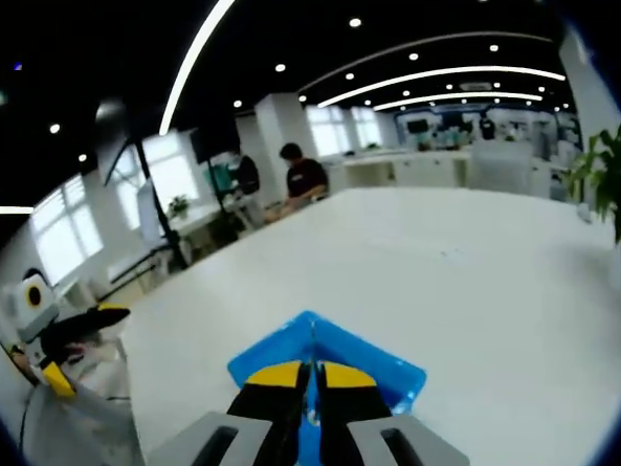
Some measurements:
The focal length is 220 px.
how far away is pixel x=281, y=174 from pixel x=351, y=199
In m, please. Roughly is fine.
3.2 m.

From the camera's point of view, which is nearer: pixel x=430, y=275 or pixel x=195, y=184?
Pixel x=430, y=275.

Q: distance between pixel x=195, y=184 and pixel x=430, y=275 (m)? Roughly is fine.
4.2 m.

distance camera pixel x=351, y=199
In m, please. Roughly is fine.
1.0 m.

